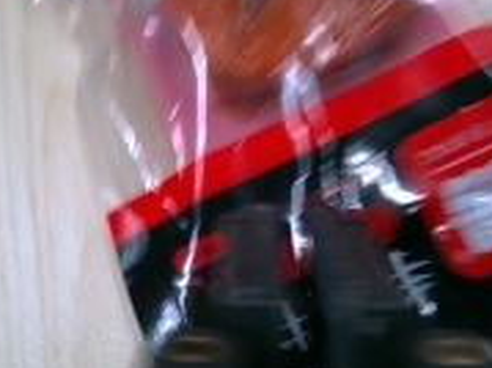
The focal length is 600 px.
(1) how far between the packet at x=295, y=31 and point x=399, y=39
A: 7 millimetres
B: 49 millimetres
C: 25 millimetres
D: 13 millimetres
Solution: C
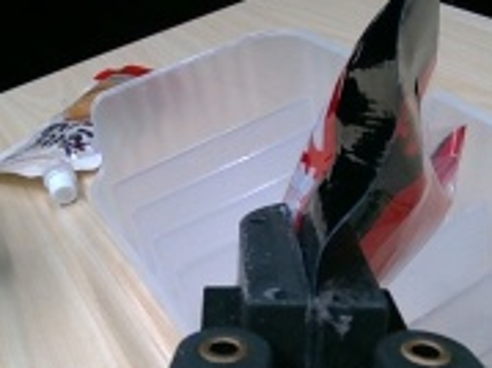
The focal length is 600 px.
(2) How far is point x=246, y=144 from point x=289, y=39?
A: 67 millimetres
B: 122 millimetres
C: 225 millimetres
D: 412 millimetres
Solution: A
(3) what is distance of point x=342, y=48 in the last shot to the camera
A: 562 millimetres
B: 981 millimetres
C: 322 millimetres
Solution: C
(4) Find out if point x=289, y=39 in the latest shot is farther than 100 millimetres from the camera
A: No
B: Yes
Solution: B
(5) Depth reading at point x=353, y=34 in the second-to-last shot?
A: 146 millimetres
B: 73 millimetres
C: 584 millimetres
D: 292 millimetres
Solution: A
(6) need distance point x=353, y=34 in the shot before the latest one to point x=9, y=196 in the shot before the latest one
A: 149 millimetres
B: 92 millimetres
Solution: B
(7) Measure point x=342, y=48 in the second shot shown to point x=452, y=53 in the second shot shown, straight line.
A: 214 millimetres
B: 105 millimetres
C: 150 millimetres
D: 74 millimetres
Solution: A
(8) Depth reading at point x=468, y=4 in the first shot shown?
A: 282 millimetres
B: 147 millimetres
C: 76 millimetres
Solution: B
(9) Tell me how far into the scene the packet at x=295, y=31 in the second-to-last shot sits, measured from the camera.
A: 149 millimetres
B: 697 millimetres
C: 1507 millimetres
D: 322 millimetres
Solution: A
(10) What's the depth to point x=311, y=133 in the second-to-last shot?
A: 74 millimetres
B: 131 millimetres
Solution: B
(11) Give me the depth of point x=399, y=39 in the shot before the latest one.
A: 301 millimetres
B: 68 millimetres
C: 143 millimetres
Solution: C
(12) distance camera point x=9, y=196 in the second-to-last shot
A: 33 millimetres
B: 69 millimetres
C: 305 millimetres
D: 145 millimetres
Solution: D
